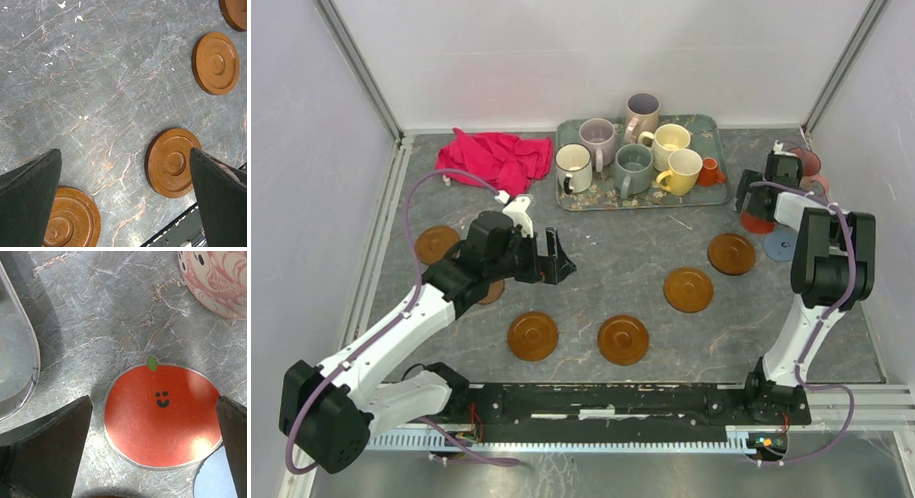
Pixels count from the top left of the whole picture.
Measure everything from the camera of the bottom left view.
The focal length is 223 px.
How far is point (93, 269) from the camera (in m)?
0.14
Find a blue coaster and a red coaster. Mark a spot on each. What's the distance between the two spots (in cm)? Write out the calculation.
Blue coaster: at (213, 480), depth ≈ 16.6 cm
Red coaster: at (159, 421), depth ≈ 15.9 cm
Gap in the image plane ≈ 6.2 cm
Depth gap = 16.6 - 15.9 = 0.7 cm
Total distance = √(gap in the image plane² + depth gap²) = √(6.2² + 0.7²) = 6.2 cm
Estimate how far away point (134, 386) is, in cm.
15.5
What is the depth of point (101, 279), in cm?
14.3
